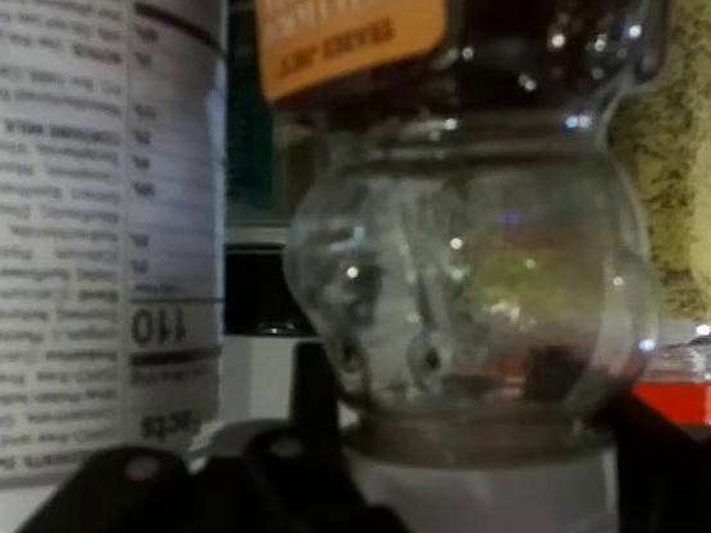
Operator: Is the point at (127, 472) in front of the point at (389, 414), as seen from the camera?
Robot: Yes
Operator: Is the point at (510, 417) nearer than 300mm to the camera or not?
Robot: Yes
Operator: Based on this photo, what's the distance between the point at (510, 417) and the point at (616, 211)?
Robot: 34mm
Operator: Guess how far the point at (569, 350) is from the lens.
Robot: 135mm
Operator: Depth of the point at (616, 211) from the viewer?
Robot: 141mm
Operator: Estimate the distance that separates the point at (127, 472) and the point at (389, 414).
Robot: 43mm
Operator: Can you measure the point at (569, 350) to the point at (201, 9)?
Robot: 80mm
